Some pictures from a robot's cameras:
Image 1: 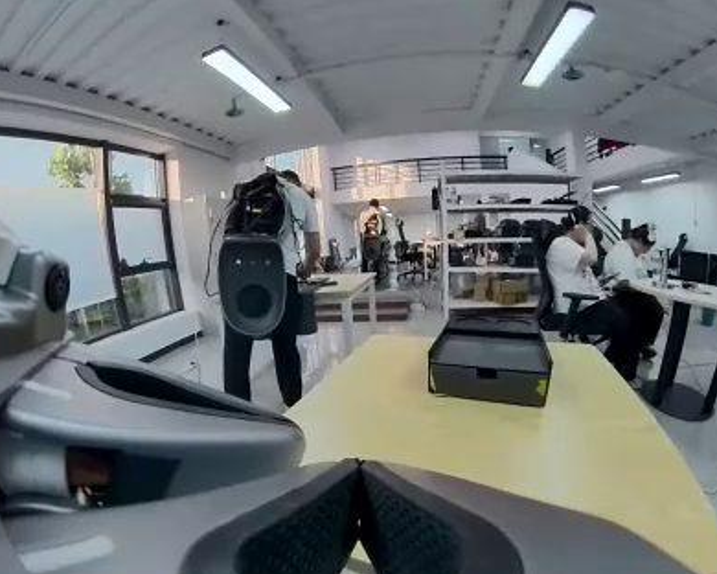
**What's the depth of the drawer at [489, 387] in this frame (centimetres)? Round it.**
The camera is 122cm from the drawer at [489, 387].

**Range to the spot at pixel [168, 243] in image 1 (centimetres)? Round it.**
It's 949cm away.

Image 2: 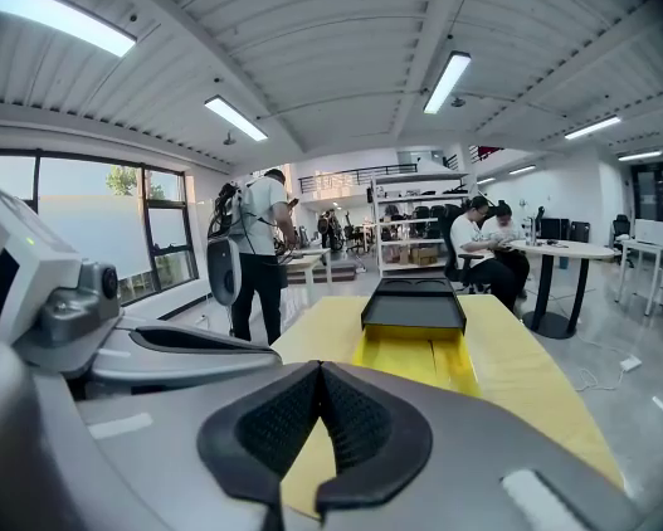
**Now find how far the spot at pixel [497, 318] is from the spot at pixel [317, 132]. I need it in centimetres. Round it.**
Somewhere around 1096cm.

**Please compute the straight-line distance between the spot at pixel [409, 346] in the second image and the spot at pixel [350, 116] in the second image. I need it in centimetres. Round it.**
1010cm

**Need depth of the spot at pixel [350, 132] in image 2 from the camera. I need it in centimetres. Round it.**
The spot at pixel [350, 132] in image 2 sits about 929cm away.

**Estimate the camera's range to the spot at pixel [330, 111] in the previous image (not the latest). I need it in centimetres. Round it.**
Close to 934cm.

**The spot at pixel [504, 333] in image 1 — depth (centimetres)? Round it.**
That's 162cm.

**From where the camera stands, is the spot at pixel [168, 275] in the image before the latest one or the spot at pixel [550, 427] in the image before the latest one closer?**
Should be the spot at pixel [550, 427] in the image before the latest one.

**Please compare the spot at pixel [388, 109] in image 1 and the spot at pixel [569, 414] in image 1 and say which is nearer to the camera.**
I'd say the spot at pixel [569, 414] in image 1.

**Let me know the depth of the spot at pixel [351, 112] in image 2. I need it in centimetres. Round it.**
Somewhere near 740cm.

